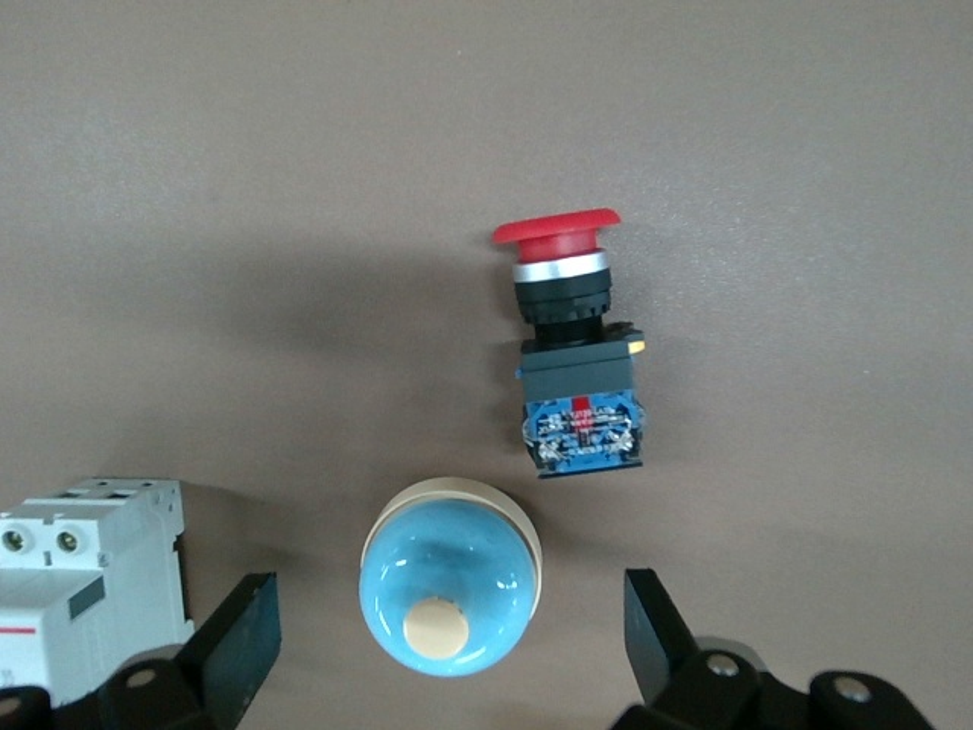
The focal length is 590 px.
- Does a band rising from the image's bottom edge touch the red push-button seen at [567, 352] before it touches the breaker seen at [91, 564]?
- No.
- Turn the picture upside down. Is the breaker seen at [91, 564] now to the right or left of the red push-button seen at [567, 352]?
- Right.
- If the red push-button seen at [567, 352] tows the breaker seen at [91, 564] behind it, which way is the pair heading in the image, left or right?
- Right.
- A horizontal line sweeps down the photo from the top edge. Which of the breaker seen at [91, 564] or the red push-button seen at [567, 352] does it touch first?
- The red push-button.
